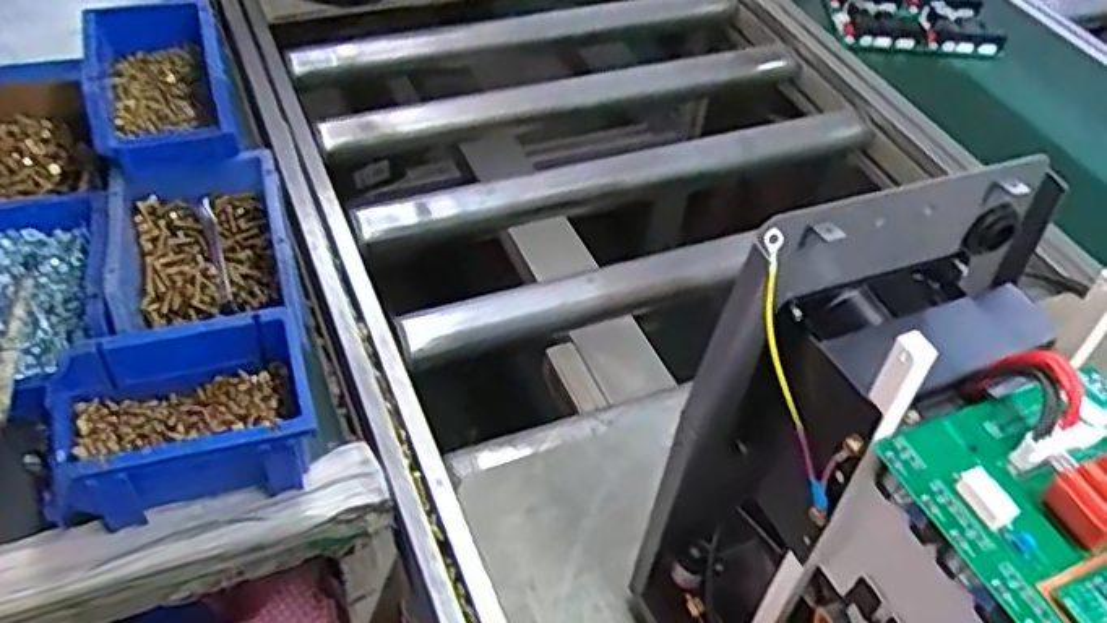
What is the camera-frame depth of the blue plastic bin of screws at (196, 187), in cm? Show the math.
Opposite edges: (105, 248), (294, 248)
Physical size across the line of sight ≈ 13.9 cm
Size in pixels = 294 - 105 = 189 px
Focal length ≈ 930 px
Distance from the camera = focal length · physical size / size in pixels = 930 · 13.9 / 189 = 68.4 cm
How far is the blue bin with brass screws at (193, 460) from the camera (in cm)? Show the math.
Opposite edges: (50, 444), (312, 399)
Physical size across the line of sight ≈ 17.1 cm
Size in pixels = √((312 - 50)² + (444 - 399)²) = 266 px
Distance from the camera = focal length · physical size / size in pixels = 930 · 17.1 / 266 = 59.8 cm
